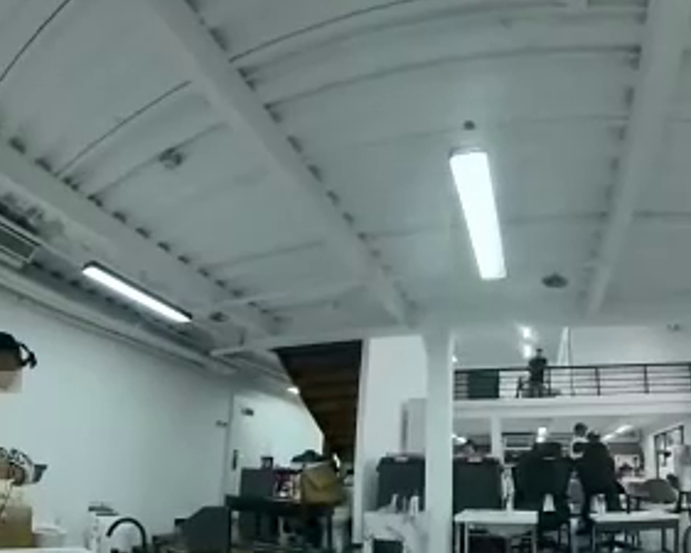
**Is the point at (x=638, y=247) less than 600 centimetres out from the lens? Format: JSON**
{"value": true}

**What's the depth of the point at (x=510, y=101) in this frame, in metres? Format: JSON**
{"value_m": 1.929}

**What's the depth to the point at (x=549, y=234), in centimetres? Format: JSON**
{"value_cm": 277.4}

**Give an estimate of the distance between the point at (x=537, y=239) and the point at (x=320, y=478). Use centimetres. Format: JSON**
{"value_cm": 339.6}

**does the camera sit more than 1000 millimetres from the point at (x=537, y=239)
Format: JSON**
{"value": true}

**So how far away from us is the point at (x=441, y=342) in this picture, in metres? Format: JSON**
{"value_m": 3.913}

